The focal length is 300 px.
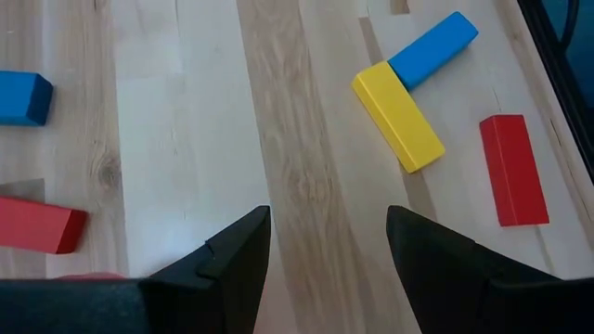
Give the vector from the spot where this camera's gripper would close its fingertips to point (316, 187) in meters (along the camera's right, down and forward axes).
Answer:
(0.000, -0.007, 0.085)

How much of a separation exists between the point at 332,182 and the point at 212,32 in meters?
0.136

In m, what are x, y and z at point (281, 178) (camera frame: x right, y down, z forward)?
(-0.012, 0.006, 0.193)

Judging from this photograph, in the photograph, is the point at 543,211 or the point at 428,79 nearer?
the point at 543,211

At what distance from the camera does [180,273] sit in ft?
0.199

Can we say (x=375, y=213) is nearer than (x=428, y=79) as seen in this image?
Yes

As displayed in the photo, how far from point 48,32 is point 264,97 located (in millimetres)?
151

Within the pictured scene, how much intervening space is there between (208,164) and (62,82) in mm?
110

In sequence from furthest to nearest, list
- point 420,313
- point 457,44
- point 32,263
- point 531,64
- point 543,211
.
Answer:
point 531,64 → point 457,44 → point 543,211 → point 32,263 → point 420,313

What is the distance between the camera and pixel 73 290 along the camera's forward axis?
3.5 cm

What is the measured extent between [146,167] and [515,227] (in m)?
0.246

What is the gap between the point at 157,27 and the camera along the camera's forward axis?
0.209m

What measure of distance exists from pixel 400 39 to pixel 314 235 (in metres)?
0.161

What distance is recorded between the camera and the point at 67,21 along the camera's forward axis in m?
0.202

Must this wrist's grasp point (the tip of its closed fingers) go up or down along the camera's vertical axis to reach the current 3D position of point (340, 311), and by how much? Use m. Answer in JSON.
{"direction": "down", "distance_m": 0.065}

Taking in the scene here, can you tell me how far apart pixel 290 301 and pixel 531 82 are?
0.243 m

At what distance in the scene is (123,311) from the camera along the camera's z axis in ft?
0.119

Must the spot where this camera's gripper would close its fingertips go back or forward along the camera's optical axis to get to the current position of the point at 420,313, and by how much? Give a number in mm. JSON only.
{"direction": "back", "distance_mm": 31}

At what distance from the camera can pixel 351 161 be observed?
7.91 inches

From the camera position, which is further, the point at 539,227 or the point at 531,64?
the point at 531,64

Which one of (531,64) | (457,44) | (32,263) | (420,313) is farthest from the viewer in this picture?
(531,64)

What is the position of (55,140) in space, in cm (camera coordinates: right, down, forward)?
(-15.1, -1.8, 18.3)

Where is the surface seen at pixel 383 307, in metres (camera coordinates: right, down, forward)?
(0.051, 0.083, 0.181)

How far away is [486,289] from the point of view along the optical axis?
0.056 meters

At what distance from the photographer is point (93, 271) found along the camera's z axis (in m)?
0.169

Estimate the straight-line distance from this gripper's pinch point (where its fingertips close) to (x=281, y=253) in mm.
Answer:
82

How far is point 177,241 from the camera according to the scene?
0.178 metres
